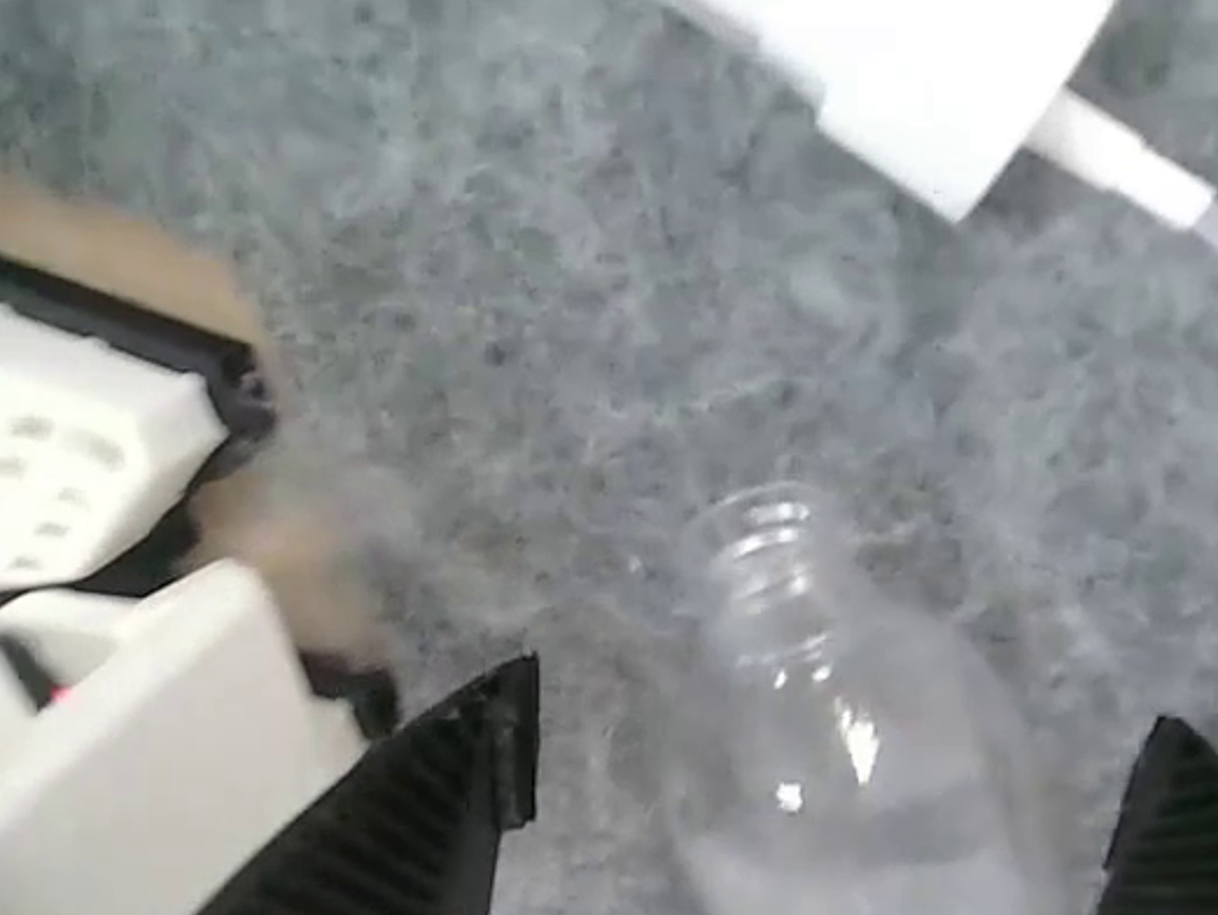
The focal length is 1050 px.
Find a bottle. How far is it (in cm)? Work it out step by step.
Location: (855, 808)
Endpoints: (674, 841), (1024, 751)
Span in the image = √((1024 - 674)² + (841 - 751)²) = 361 px
Actual span ≈ 5.7 cm
Distance = focal length · actual span / span in the image = 1050 · 5.7 / 361 = 16.6 cm
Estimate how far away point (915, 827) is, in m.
0.155
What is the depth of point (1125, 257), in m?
0.115
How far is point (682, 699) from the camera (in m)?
0.158
